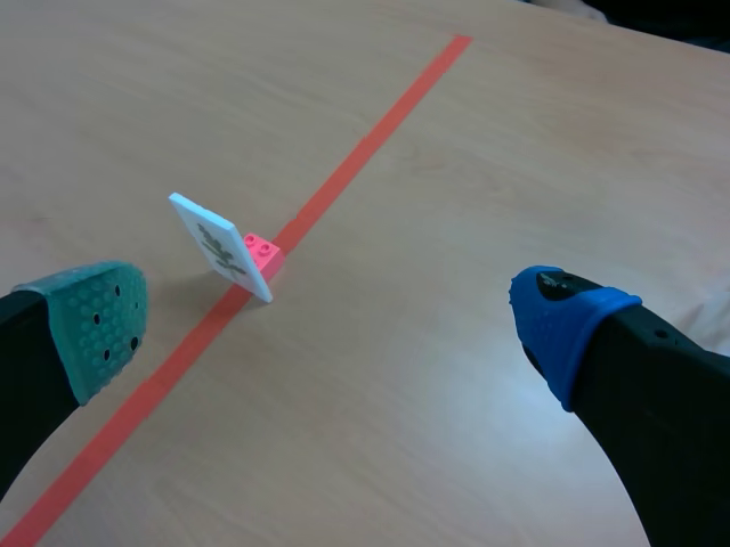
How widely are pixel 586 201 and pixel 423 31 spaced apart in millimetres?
287

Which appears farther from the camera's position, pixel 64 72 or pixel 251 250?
pixel 64 72

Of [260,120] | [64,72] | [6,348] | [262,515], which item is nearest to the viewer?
[6,348]

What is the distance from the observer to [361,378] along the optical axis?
317mm

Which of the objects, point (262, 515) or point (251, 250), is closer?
point (262, 515)

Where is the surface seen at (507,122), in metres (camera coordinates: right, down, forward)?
(0.132, -0.146, 0.435)

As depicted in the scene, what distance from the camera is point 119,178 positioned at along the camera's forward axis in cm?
43.2

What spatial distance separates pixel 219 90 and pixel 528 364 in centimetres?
42.3

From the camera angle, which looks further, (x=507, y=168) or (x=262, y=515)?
(x=507, y=168)

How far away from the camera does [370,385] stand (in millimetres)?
314

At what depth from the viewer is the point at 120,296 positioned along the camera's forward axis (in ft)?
0.349

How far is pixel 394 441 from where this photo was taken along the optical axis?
0.965 ft

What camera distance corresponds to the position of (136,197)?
0.418 meters

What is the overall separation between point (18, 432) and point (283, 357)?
0.802 feet

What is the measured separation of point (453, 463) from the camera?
285mm

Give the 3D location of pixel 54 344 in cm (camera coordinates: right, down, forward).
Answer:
(-6.5, 1.5, 9.0)

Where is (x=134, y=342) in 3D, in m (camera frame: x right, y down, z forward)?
(-0.062, 0.018, 0.115)

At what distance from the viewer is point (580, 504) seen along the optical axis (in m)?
0.268

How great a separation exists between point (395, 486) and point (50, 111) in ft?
1.757

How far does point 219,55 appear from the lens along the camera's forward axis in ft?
1.716

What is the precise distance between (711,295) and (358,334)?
266mm

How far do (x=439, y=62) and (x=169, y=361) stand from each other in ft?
1.329

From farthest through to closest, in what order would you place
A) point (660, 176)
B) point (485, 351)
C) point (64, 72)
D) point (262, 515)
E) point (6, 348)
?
1. point (64, 72)
2. point (660, 176)
3. point (485, 351)
4. point (262, 515)
5. point (6, 348)
